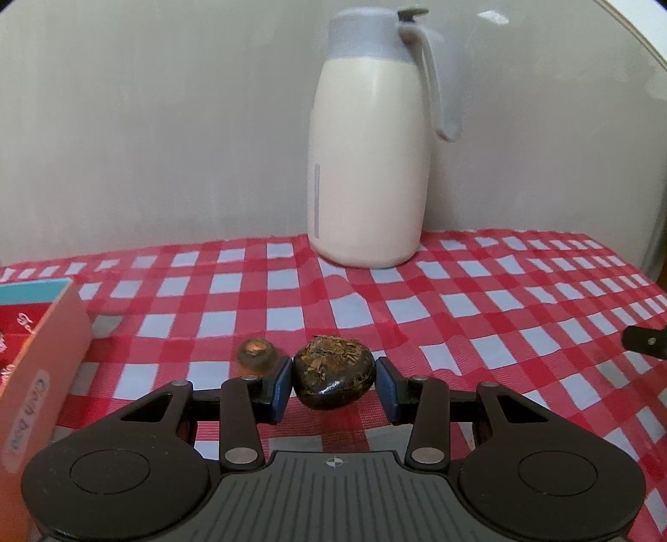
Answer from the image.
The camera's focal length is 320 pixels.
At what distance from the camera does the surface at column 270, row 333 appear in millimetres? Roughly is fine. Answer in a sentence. The camera sees the surface at column 270, row 333 at a depth of 239 mm.
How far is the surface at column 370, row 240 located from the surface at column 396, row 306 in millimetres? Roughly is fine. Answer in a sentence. The vector from the surface at column 370, row 240 to the surface at column 396, row 306 has a length of 74 mm.
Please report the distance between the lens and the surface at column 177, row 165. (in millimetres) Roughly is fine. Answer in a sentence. Looking through the camera, the surface at column 177, row 165 is about 367 mm away.
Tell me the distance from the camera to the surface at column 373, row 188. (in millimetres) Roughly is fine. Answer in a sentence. Relative to the camera, the surface at column 373, row 188 sits at a depth of 285 mm.
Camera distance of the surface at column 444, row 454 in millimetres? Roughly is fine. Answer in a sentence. The camera is separated from the surface at column 444, row 454 by 59 mm.
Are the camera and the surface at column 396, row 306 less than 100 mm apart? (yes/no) no
